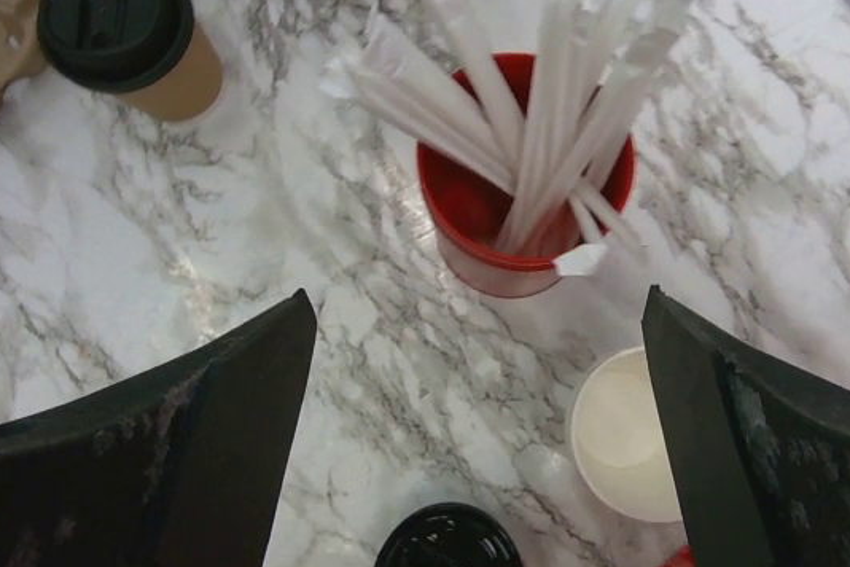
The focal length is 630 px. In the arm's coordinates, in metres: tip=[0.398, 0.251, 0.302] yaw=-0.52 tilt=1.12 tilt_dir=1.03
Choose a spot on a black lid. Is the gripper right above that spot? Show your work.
Black lid: pixel (451, 556)
Going straight down, the gripper lands at: (474, 363)
Error right in the image ≈ -0.014 m
Error up in the image ≈ -0.114 m
Image right, in the arm's axes = (cos(yaw), sin(yaw)) = (cos(-0.52), sin(-0.52)) = (0.868, -0.497)
Image up, in the arm's axes = (-sin(yaw), cos(yaw)) = (0.497, 0.868)
Move = error right · image right + error up · image up = -0.014 · (0.868, -0.497) + (-0.114) · (0.497, 0.868) = (-0.069, -0.092) m
Goal = tip + move = (0.398, 0.251) + (-0.069, -0.092) = (0.329, 0.159) m
Distance to move = √((-0.069)² + (-0.092)²) = 0.115 m
Lined up (within 0.02 m)? 0.115 ≥ 0.02, so no
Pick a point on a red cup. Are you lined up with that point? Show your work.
Red cup: pixel (468, 209)
Going straight down, the gripper lands at: (474, 363)
Error right in the image ≈ -0.004 m
Error up in the image ≈ 0.100 m
Image right, in the arm's axes = (cos(yaw), sin(yaw)) = (cos(-0.52), sin(-0.52)) = (0.868, -0.497)
Image up, in the arm's axes = (-sin(yaw), cos(yaw)) = (0.497, 0.868)
Move = error right · image right + error up · image up = -0.004 · (0.868, -0.497) + 0.100 · (0.497, 0.868) = (0.046, 0.089) m
Goal = tip + move = (0.398, 0.251) + (0.046, 0.089) = (0.444, 0.340) m
Distance to move = √(0.046² + 0.089²) = 0.100 m
Lined up (within 0.02 m)? 0.100 ≥ 0.02, so no
